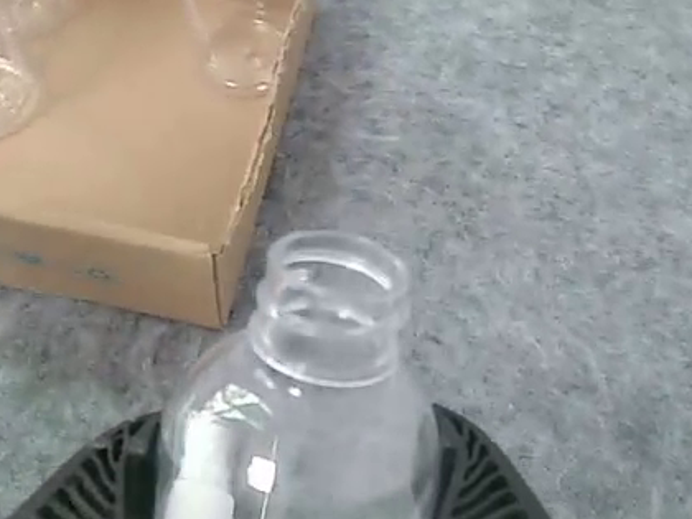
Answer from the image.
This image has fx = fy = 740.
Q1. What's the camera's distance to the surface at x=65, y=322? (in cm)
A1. 25.1 cm.

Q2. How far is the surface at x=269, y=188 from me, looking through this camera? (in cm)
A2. 28.6 cm.

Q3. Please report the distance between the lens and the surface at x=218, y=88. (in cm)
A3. 30.7 cm.

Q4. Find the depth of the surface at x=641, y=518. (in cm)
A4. 23.3 cm.

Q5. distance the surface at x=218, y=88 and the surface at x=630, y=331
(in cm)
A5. 18.4 cm.

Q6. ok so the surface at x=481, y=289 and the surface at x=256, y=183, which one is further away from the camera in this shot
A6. The surface at x=481, y=289.

